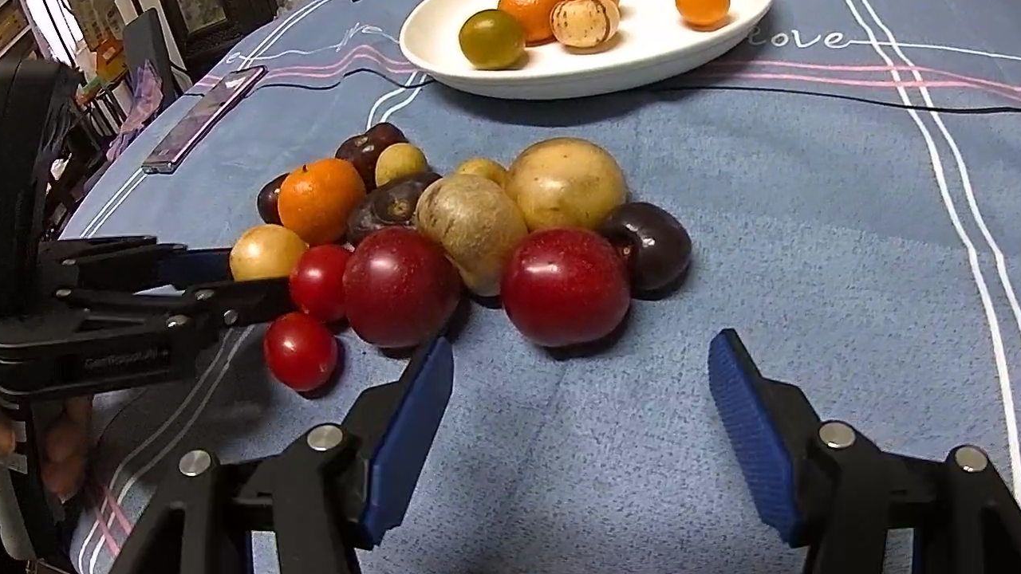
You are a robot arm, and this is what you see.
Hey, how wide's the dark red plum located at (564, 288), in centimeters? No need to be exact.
That'd be about 4cm.
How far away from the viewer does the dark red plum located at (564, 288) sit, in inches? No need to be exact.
5in from the camera.
